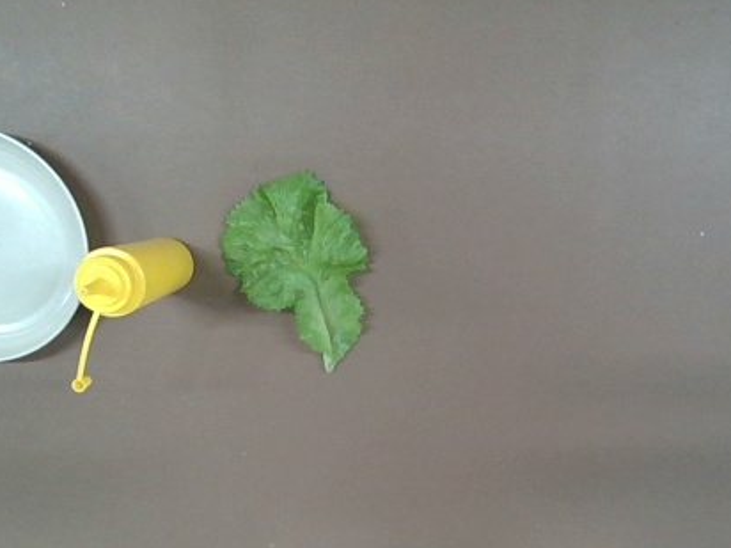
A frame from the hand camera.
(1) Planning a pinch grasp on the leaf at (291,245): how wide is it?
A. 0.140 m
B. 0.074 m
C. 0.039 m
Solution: A. 0.140 m
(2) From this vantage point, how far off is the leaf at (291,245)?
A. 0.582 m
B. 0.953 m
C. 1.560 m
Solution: A. 0.582 m
